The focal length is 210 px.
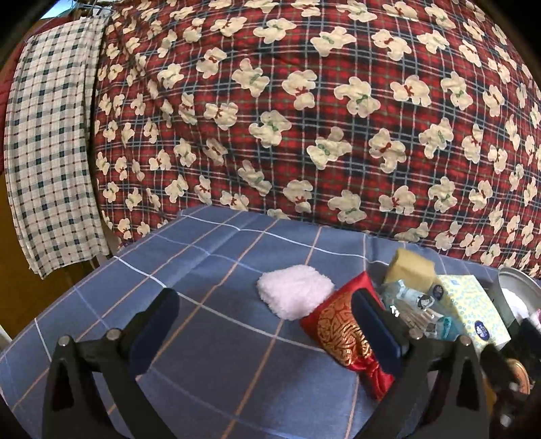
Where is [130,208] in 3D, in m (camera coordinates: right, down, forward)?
(-0.454, -0.075, 0.589)

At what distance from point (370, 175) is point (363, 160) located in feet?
0.095

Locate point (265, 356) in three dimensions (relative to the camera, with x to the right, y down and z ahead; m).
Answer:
(0.001, 0.117, 0.168)

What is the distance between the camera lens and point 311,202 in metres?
0.393

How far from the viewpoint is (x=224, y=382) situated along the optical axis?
0.141 metres

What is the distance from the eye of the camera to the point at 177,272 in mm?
262

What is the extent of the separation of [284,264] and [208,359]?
0.176 metres

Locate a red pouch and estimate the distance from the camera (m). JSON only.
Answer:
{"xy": [342, 331], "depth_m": 0.156}

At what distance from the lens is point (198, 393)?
127 millimetres

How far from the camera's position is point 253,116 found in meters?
0.338

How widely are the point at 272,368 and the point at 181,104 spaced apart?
19.25 inches

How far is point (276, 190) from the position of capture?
0.411 metres

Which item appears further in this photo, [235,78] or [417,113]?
[235,78]

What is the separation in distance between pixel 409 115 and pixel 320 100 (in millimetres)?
156

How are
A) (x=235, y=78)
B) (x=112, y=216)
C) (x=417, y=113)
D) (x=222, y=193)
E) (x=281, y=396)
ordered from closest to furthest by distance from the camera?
(x=281, y=396), (x=417, y=113), (x=235, y=78), (x=222, y=193), (x=112, y=216)

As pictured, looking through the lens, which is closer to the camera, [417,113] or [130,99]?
[417,113]

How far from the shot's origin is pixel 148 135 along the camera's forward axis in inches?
18.74

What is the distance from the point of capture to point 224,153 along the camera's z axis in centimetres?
40.7
